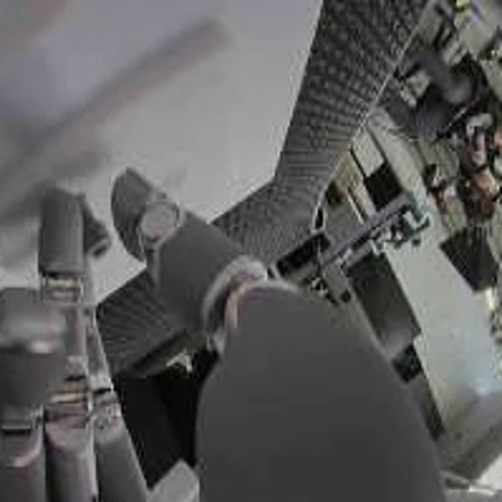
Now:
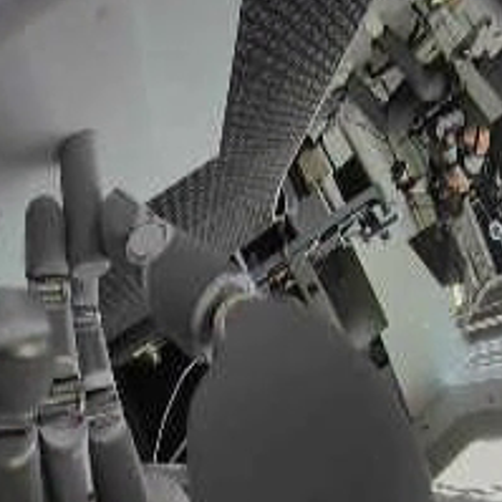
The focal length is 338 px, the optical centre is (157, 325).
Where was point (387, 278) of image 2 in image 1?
[419, 285]
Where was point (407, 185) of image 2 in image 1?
[437, 189]
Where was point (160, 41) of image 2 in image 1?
[242, 94]
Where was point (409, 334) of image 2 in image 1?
[442, 341]
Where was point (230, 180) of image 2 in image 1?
[278, 199]
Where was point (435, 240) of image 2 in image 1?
[466, 245]
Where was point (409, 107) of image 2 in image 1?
[438, 110]
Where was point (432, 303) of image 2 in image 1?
[465, 309]
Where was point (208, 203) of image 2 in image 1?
[257, 221]
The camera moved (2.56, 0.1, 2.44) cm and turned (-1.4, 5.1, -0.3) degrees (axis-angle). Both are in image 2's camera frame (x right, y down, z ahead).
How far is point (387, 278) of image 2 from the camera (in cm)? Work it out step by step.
Match in image 1: (419, 285)
Lens distortion: too large to triangulate
Depth ≈ 309.4 cm
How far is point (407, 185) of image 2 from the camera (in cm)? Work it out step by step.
Match in image 1: (437, 189)
Lens distortion: too large to triangulate
Depth ≈ 225.8 cm
